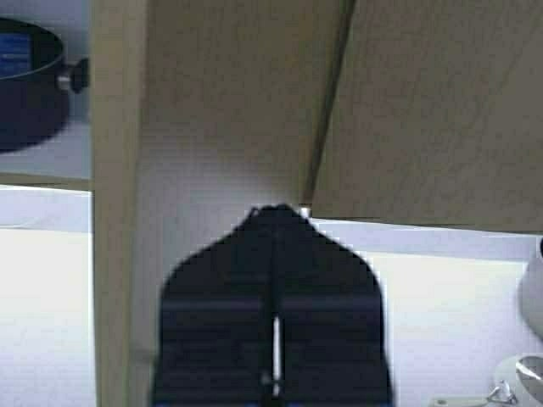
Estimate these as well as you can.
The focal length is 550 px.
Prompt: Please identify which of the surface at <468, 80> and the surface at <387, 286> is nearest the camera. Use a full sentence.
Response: Between the surface at <468, 80> and the surface at <387, 286>, the lens is nearest to the surface at <468, 80>.

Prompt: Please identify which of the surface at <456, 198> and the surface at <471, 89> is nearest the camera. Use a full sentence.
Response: Between the surface at <456, 198> and the surface at <471, 89>, the lens is nearest to the surface at <471, 89>.

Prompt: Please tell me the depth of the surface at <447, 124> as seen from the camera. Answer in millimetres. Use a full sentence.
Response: Measured from the camera, the surface at <447, 124> is 619 millimetres away.

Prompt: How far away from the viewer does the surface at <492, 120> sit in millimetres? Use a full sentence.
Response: Seen from the camera, the surface at <492, 120> lies at a depth of 627 millimetres.

